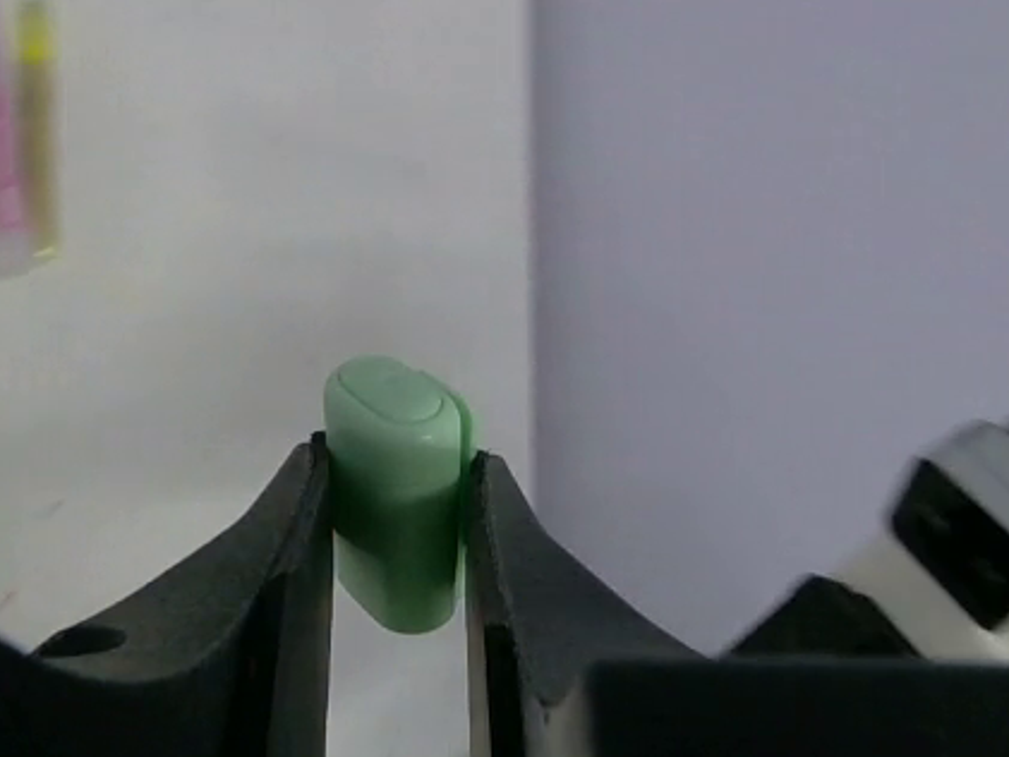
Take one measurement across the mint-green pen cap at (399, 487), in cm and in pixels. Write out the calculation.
Actual span ≈ 4.1 cm
Endpoints: (399, 362), (399, 631)
Apparent span = 631 − 362 = 269 px
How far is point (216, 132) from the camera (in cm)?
47.8
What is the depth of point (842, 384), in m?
0.729
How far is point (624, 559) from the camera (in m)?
0.825
